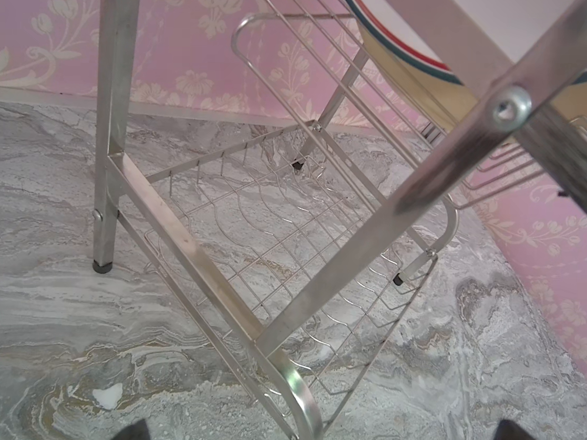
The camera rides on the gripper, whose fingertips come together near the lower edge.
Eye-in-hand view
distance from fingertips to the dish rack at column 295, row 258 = 37cm
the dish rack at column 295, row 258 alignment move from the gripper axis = left by 3cm; down by 14cm
